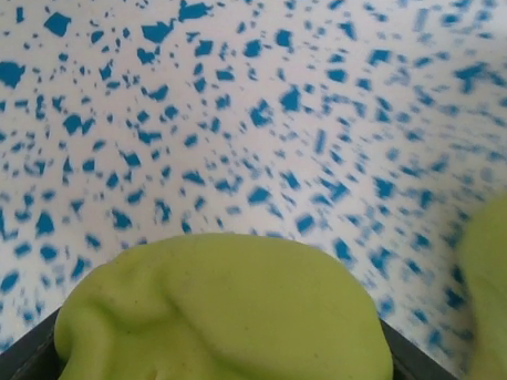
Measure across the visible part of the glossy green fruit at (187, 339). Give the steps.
Actual size ~ 5.6 cm
Endpoints: (55, 339), (383, 339)
Apparent size = 383 - 55 = 328 px
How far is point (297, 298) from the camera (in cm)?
6.8
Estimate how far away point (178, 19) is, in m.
0.128
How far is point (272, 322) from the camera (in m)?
0.067
